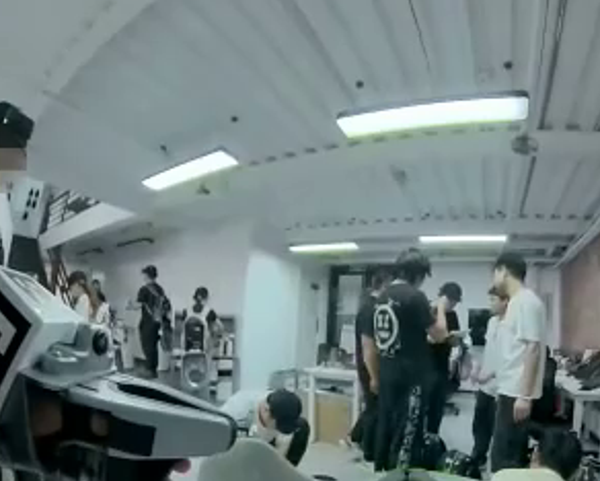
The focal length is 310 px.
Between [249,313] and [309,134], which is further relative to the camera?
[249,313]

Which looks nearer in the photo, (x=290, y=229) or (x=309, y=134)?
(x=309, y=134)

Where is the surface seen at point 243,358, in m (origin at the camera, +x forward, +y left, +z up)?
(4.713, 0.933, -1.754)

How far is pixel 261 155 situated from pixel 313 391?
253.7cm

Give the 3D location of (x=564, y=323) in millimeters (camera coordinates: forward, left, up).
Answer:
(3387, -3887, -1095)

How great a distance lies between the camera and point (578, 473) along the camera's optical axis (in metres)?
0.896

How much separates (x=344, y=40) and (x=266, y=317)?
13.854 feet

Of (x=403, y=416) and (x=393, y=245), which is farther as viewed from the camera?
(x=393, y=245)

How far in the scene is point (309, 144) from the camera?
3.222 m

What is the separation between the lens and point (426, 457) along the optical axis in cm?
160.8

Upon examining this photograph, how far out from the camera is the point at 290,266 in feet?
18.950

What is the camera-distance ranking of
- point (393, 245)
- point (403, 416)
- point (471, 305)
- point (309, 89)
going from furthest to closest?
point (393, 245)
point (471, 305)
point (309, 89)
point (403, 416)

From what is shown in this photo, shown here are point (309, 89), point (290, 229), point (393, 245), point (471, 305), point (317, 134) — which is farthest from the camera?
point (290, 229)

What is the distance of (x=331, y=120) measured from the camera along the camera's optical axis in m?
2.769

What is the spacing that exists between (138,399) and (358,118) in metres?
2.136

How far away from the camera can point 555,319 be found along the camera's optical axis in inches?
138.98

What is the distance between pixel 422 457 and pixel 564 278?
3.982 m

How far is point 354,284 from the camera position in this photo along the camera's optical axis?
495.4 cm

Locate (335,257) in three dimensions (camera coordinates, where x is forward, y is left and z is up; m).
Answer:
(5.243, -0.585, -0.281)

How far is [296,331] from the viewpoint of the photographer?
18.121 ft

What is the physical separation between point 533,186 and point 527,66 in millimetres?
1883

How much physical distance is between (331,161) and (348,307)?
2.515 meters

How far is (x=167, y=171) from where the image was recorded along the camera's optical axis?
123.33 inches
